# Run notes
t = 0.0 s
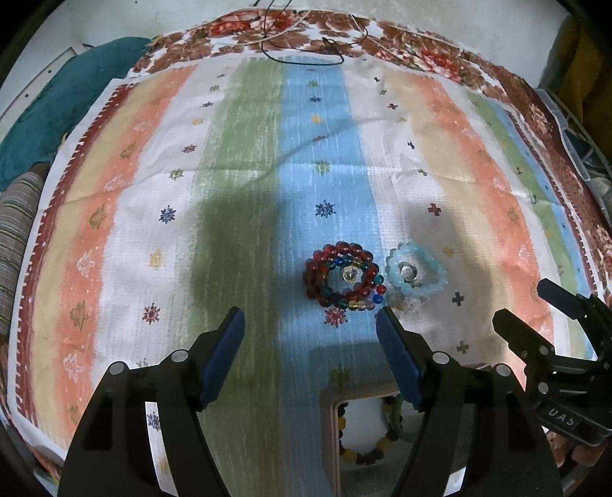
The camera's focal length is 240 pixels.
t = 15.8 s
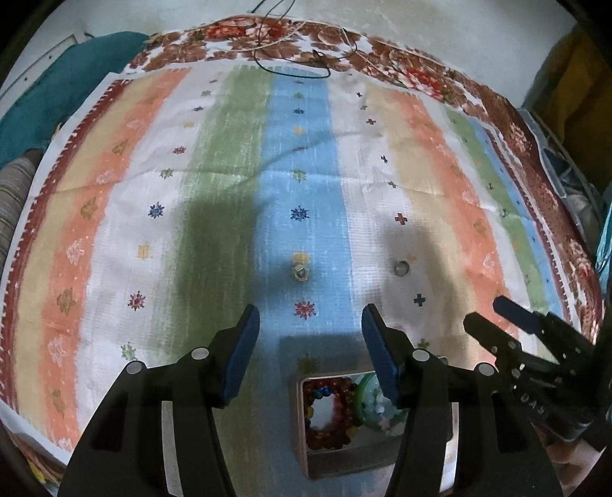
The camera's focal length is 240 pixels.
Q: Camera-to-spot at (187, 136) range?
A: ~31 cm.
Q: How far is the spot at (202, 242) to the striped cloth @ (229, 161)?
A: ~13 cm.
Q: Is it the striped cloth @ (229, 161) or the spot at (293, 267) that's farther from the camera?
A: The striped cloth @ (229, 161).
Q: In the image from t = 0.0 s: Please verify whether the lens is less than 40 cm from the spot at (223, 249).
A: Yes.
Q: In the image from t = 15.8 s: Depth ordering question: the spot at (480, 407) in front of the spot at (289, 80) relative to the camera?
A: Yes.
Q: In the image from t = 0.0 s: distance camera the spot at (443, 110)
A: ~39 cm.
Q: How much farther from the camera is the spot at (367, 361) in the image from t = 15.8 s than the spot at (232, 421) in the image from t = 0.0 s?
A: 7 cm.
